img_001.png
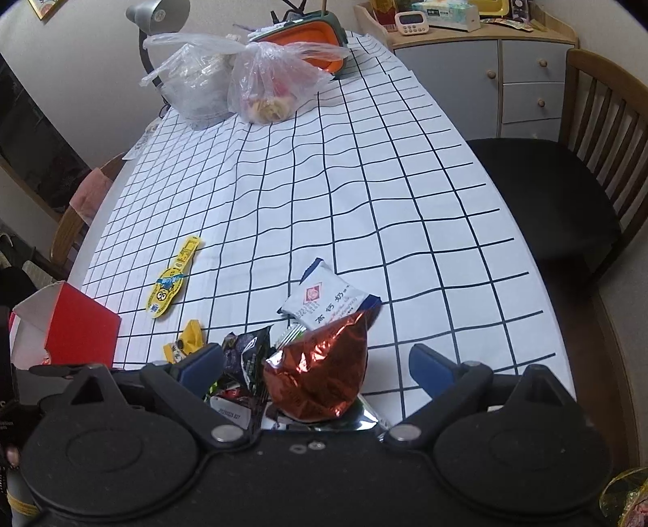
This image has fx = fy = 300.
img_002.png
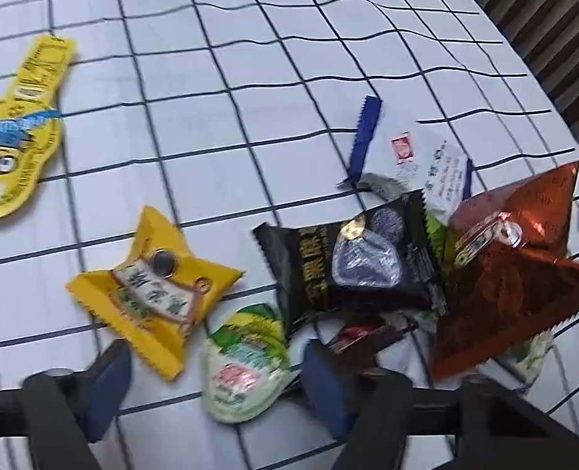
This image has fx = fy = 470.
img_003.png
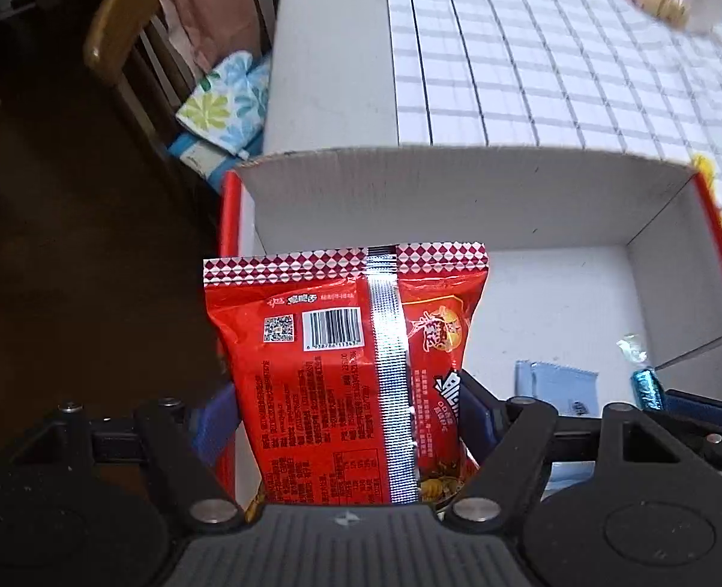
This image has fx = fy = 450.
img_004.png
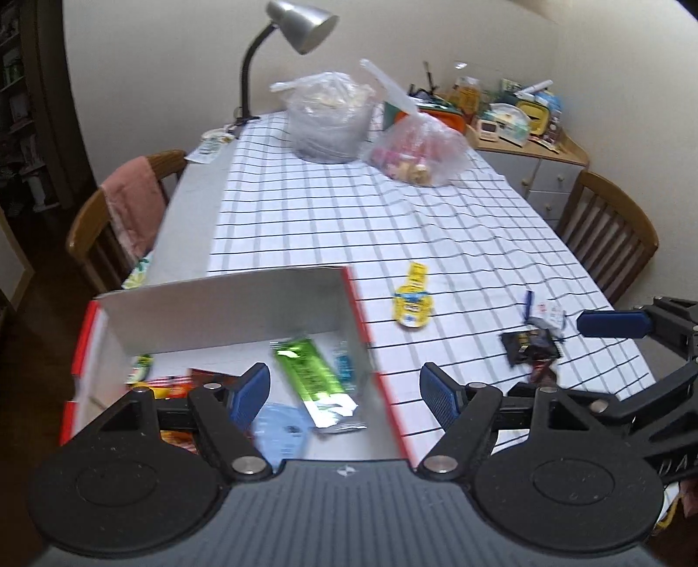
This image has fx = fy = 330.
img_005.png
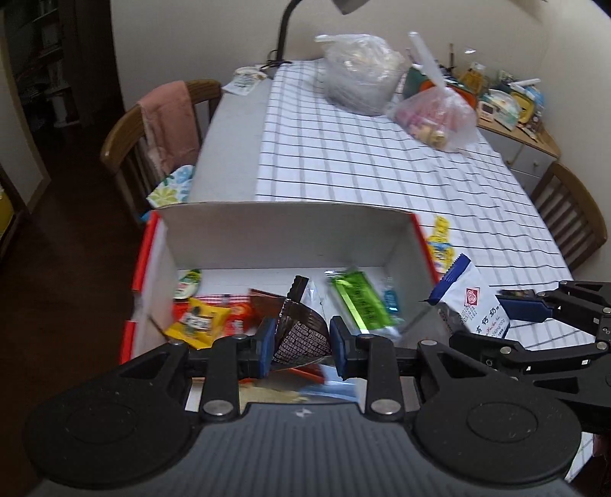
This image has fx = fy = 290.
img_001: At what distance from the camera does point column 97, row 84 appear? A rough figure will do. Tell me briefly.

About 0.71 metres.

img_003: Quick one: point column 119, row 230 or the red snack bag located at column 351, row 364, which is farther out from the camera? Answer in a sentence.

It would be point column 119, row 230.

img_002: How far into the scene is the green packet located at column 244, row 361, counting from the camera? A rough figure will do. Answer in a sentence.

It's about 0.17 metres away.

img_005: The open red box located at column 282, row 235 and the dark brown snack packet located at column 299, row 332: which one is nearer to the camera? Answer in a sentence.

That would be the dark brown snack packet.

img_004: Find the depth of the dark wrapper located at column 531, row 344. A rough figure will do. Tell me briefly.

Somewhere near 0.36 metres.

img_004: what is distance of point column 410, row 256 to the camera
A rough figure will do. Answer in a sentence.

I'd estimate 0.50 metres.

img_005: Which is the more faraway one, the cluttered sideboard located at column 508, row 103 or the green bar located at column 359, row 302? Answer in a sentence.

I think the cluttered sideboard.

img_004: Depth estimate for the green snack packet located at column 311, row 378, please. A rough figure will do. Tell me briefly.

Somewhere near 0.33 metres.

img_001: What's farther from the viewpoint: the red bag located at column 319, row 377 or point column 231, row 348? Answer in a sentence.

That would be point column 231, row 348.

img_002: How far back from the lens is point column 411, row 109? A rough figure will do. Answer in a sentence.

That's 0.28 metres.

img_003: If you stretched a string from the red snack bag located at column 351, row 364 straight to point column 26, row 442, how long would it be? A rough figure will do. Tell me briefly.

Looks like 0.09 metres.

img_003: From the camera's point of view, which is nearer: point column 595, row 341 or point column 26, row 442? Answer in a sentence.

Point column 26, row 442 is in front.

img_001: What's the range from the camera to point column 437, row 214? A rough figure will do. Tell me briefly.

0.28 metres from the camera.

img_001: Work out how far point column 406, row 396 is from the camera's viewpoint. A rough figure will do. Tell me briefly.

Around 0.21 metres.

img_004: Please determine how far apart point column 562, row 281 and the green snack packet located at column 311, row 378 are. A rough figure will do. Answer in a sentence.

It's about 0.46 metres.

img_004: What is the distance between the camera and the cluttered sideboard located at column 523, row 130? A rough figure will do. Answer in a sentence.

The depth is 0.86 metres.

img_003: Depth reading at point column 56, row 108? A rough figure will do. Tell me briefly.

1.30 metres from the camera.

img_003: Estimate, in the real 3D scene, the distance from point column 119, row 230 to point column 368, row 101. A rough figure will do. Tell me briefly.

1.01 metres

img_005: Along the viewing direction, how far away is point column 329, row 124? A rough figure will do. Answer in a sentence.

I'd estimate 0.59 metres.

